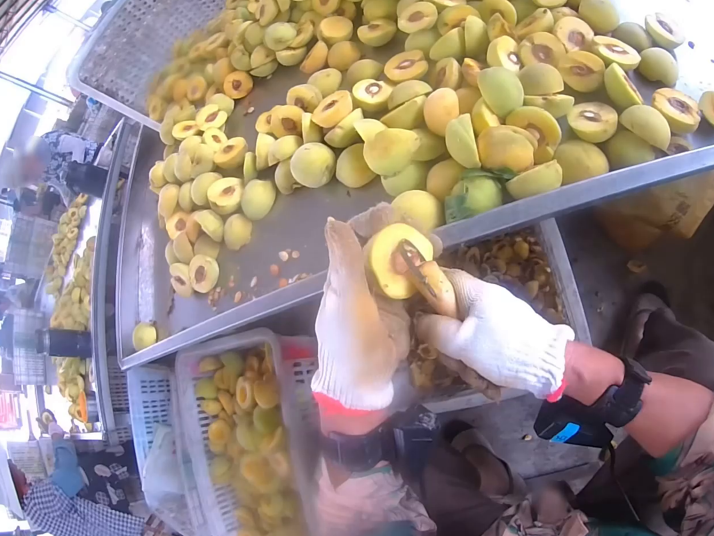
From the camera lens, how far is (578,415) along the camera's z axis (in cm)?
21.1

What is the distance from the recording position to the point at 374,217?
265mm

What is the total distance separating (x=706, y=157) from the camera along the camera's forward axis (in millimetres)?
196

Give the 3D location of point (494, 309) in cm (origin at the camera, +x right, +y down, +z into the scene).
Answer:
(9.4, 2.8, 22.7)

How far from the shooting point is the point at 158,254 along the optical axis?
0.663 metres

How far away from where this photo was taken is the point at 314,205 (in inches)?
18.65

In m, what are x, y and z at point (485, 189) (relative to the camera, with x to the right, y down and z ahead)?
(0.120, -0.077, 0.315)

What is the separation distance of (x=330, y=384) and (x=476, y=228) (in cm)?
18.5

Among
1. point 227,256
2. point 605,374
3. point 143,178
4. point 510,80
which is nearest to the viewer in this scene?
point 605,374

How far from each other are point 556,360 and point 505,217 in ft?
0.470

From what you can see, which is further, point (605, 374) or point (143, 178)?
point (143, 178)

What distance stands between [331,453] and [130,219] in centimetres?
75.5

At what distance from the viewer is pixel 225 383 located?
2.355ft

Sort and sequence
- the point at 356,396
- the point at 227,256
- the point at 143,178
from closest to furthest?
1. the point at 356,396
2. the point at 227,256
3. the point at 143,178

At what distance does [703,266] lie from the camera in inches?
18.12

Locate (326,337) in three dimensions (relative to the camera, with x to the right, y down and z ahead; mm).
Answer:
(-23, 50, 252)

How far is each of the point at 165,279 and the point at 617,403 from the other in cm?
72.6

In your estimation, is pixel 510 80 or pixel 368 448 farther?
pixel 510 80

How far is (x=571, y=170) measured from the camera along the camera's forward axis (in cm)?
28.8

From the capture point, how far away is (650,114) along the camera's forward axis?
236 millimetres

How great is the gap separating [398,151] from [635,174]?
0.784ft

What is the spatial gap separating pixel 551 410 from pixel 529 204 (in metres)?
0.179
